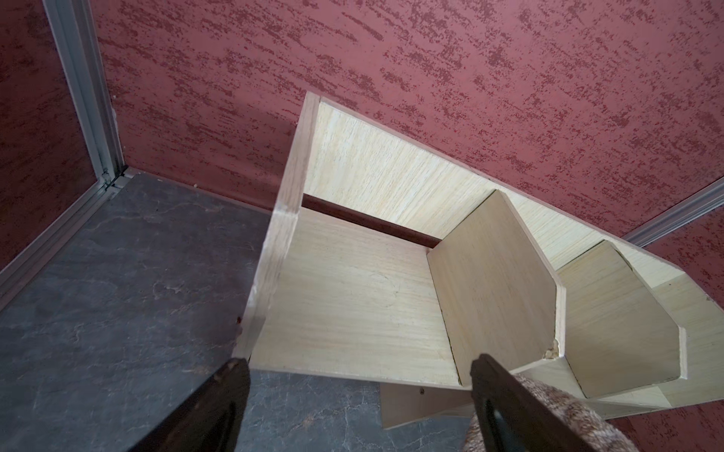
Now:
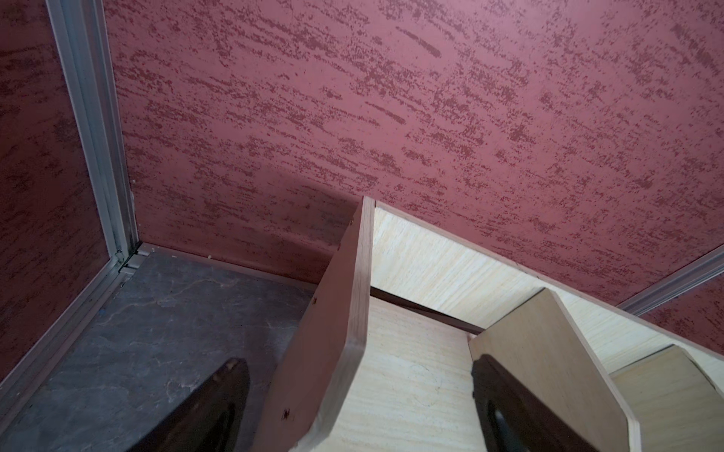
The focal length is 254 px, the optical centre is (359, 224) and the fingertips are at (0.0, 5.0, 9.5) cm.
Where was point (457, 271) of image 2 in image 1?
[412, 177]
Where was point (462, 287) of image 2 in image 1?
[418, 195]
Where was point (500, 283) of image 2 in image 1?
[454, 187]
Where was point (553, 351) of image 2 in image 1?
[499, 243]
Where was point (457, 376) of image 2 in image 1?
[415, 283]
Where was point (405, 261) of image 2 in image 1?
[358, 169]
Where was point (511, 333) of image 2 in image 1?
[464, 237]
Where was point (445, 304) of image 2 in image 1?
[403, 215]
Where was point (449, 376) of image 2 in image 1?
[407, 282]
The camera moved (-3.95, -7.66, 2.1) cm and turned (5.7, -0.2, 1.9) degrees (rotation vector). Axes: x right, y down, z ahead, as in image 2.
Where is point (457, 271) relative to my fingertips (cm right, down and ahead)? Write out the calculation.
Same point in image 1: (412, 177)
Lens distortion: small, but non-square pixels can throw off triangulation
Depth ≈ 24.5 cm
Right of the camera ≈ 9.5 cm
Down from the camera ≈ 4.2 cm
Offset = (right, down, depth) - fingertips = (9.5, 4.2, 24.5) - (0.0, 5.0, 9.5) = (9.5, -0.8, 15.0) cm
Would the fingertips close on that exact spot? no
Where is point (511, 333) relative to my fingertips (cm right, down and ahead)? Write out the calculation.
Same point in image 1: (464, 237)
Lens distortion: small
Corrected for the turn = (464, 237) rotated by (-5.7, 0.2, -1.9) degrees = (467, 259)
Parallax in y = 259 - 333 = -74 px
Pixels from centre = 259 - 224 = 35 px
Depth = (focal length * move down - pixels from centre * move ahead) / parallax = (254 * (-7.66) - 35 * 2.1) / (-74) = (-1945.64 - 73.5) / (-74) = -2019.14 / (-74) = 27.3 cm
Right of the camera ≈ 16.4 cm
Down from the camera ≈ 11.0 cm
Offset = (right, down, depth) - fingertips = (16.4, 11.0, 27.3) - (0.0, 5.0, 9.5) = (16.4, 6.0, 17.8) cm
Would the fingertips close on that exact spot? no
